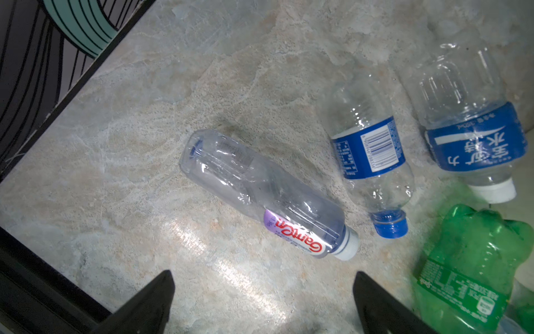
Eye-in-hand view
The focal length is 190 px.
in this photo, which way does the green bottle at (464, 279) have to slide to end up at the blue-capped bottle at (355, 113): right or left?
left
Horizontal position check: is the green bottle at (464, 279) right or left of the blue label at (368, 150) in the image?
right
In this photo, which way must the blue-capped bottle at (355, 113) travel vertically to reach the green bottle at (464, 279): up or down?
down
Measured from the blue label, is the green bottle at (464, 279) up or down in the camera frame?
down
